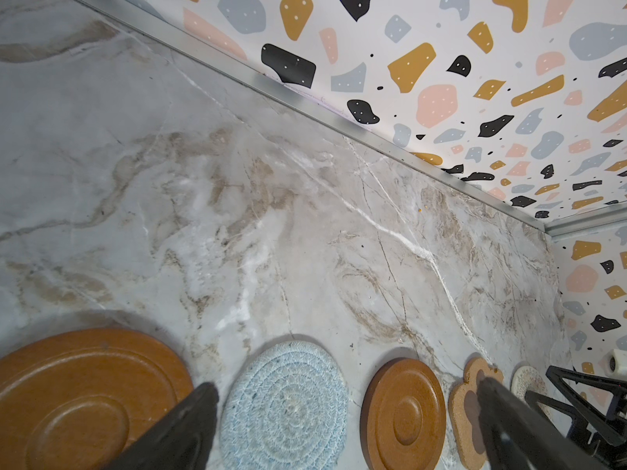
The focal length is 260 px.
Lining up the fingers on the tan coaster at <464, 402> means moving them 0.145 m right and 0.210 m down.
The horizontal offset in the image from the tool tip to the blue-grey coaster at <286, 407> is 0.045 m left.
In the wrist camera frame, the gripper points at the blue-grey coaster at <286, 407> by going down.
